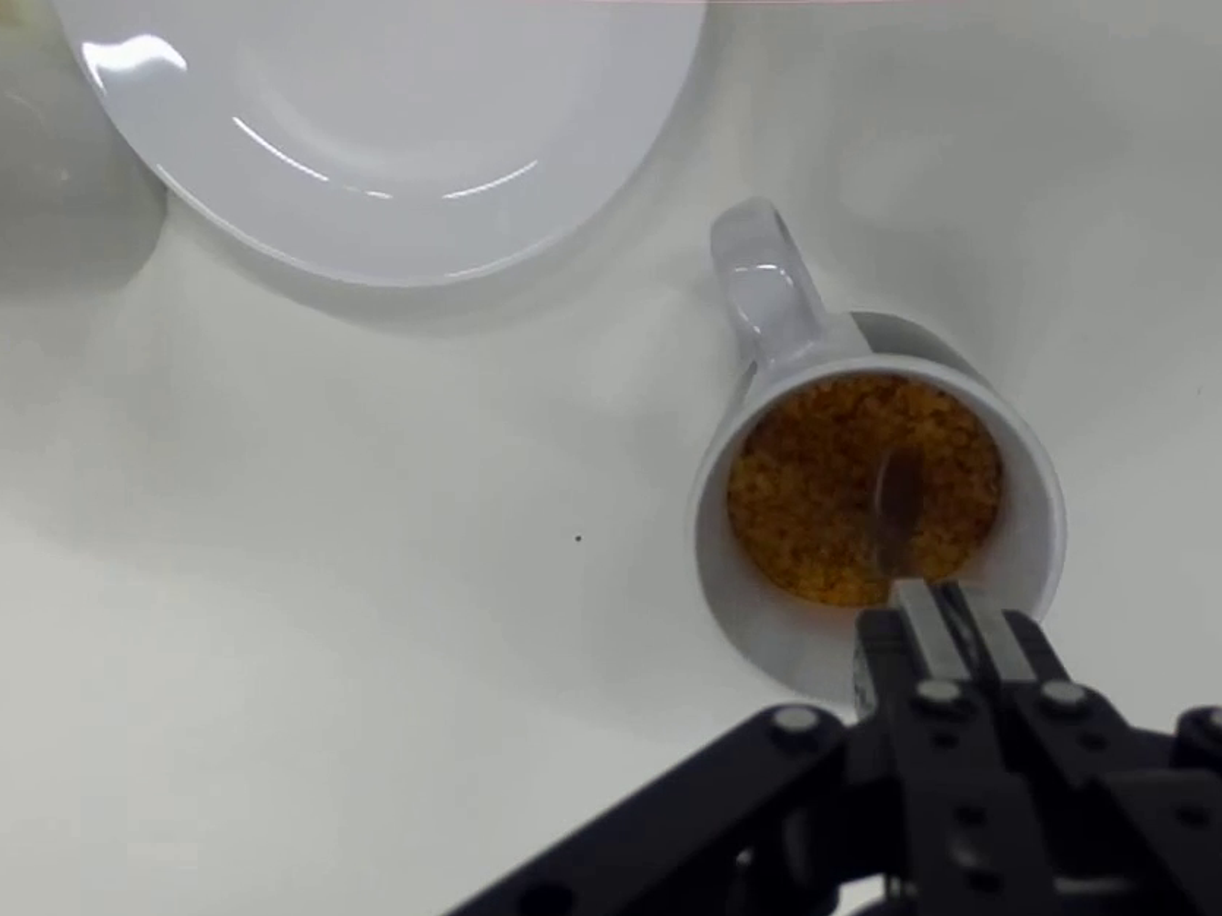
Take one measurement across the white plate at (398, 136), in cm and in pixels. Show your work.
Actual size ≈ 15.5 cm
Opposite edges: (132, 143), (653, 143)
Size in pixels = 653 − 132 = 521 px
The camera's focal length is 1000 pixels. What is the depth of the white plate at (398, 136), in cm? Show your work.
Distance = focal length × actual size ÷ size in pixels = 1000 × 15.5 ÷ 521 = 29.8 cm
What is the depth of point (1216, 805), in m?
0.10
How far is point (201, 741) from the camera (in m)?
0.38
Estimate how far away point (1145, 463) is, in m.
0.33
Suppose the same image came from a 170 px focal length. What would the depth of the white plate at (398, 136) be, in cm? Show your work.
Distance = focal length × actual size ÷ size in pixels = 170 × 15.5 ÷ 521 = 5.1 cm
